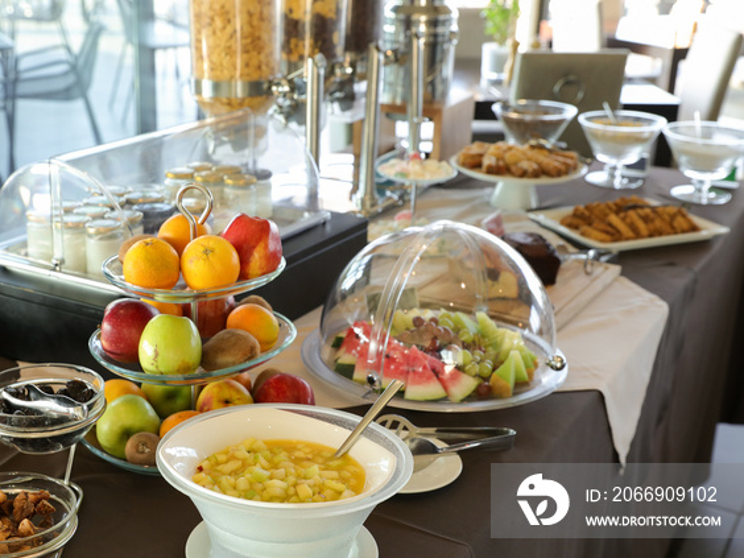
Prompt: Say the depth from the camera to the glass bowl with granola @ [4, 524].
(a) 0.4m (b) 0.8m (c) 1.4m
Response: c

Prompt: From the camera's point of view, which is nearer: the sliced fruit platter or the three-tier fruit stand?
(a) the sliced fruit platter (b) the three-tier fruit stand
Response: b

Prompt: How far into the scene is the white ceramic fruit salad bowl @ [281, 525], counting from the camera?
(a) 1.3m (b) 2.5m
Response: a

